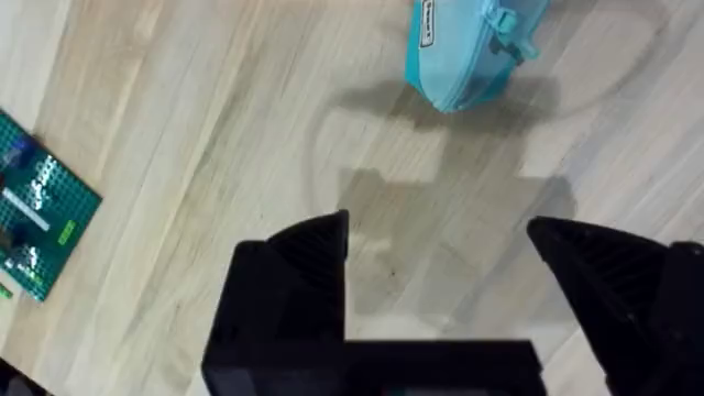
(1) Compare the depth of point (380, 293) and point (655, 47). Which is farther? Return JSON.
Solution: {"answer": "point (380, 293)"}
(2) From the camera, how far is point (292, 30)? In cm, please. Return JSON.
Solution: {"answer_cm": 34.2}
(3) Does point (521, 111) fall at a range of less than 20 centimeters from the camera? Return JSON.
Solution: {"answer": false}
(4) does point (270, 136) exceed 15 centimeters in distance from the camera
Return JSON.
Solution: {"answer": true}
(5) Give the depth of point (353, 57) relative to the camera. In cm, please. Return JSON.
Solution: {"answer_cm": 33.6}
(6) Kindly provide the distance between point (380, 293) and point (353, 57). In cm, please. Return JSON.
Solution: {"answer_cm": 21.0}
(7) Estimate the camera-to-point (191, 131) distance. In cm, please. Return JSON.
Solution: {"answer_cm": 38.1}
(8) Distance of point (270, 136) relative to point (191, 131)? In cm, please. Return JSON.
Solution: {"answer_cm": 7.9}
